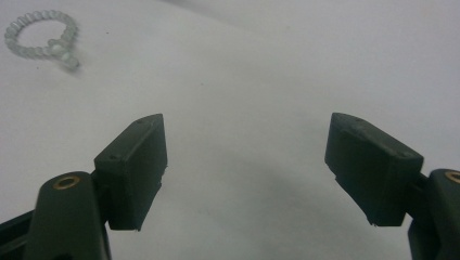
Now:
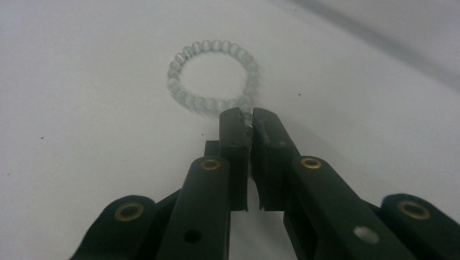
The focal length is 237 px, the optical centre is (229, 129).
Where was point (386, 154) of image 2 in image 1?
[161, 55]
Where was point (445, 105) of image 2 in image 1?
[196, 24]
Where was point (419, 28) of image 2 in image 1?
out of view
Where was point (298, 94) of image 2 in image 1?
[107, 34]
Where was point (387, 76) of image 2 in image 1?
[164, 14]
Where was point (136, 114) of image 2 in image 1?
out of view
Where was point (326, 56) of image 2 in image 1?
[125, 10]
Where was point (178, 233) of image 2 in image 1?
on the gripper
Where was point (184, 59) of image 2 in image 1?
[20, 26]
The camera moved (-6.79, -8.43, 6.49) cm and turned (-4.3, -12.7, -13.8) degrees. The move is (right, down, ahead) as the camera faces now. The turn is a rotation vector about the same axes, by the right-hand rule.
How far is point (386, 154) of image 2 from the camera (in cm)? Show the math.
Match in image 1: (161, 55)
Lens distortion: small
Corrected for the turn = (161, 55) rotated by (4.3, 12.7, 13.8) degrees = (235, 30)
Parallax in x = 235 − 386 = -151 px
Pixels from centre = 235 − 229 = 6 px
Depth = (focal length × move right − pixels from centre × move ahead) / parallax = (237 × (-6.79) − 6 × 6.49) / (-151) = (-1609.23 − 38.94) / (-151) = -1648.17 / (-151) = 10.9 cm
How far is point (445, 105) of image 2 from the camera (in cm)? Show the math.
Match in image 1: (196, 24)
Lens distortion: small
Corrected for the turn = (196, 24) rotated by (4.3, 12.7, 13.8) degrees = (277, 3)
Parallax in x = 277 − 445 = -168 px
Pixels from centre = 277 − 229 = 48 px
Depth = (focal length × move right − pixels from centre × move ahead) / parallax = (237 × (-6.79) − 48 × 6.49) / (-168) = (-1609.23 − 311.52) / (-168) = -1920.75 / (-168) = 11.4 cm
